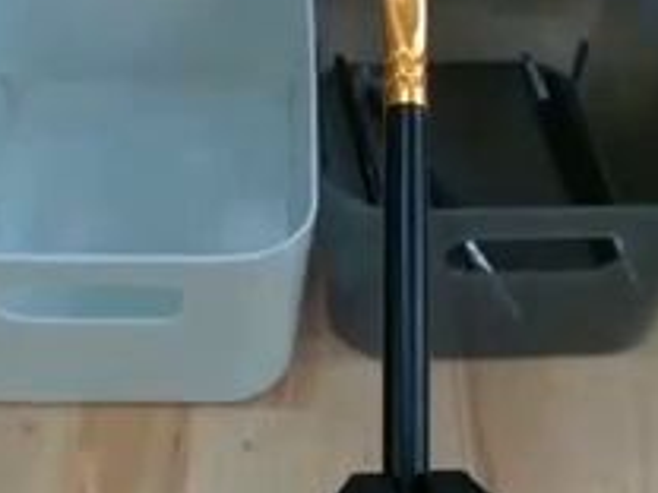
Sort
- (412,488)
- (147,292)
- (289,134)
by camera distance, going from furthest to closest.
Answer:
1. (289,134)
2. (147,292)
3. (412,488)

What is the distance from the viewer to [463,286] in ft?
1.149

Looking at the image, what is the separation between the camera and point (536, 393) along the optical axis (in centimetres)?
36.9

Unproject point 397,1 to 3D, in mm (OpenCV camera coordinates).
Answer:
(7, -26, 114)

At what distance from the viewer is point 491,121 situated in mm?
473

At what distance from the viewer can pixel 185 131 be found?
17.97 inches

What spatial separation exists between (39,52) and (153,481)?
0.203 metres

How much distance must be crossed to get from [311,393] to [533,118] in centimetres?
18.4

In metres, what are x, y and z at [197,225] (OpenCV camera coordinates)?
(-0.053, -0.007, 0.417)

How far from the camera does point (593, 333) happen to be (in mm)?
371

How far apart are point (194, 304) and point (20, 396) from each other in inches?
3.25

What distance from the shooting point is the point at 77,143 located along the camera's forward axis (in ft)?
1.476

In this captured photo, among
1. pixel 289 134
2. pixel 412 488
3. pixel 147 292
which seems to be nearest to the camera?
pixel 412 488

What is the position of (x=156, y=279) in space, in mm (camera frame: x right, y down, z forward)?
(-52, 11, 312)

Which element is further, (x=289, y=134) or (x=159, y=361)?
(x=289, y=134)

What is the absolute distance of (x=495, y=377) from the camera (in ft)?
1.226

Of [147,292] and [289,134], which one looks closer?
[147,292]

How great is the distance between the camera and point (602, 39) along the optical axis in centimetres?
47.1

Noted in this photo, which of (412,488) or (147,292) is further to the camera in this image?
(147,292)

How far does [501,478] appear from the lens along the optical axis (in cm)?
34.3

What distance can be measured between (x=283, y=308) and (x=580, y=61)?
0.753 feet

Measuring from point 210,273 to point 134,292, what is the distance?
31mm

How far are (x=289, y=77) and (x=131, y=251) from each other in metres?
0.112
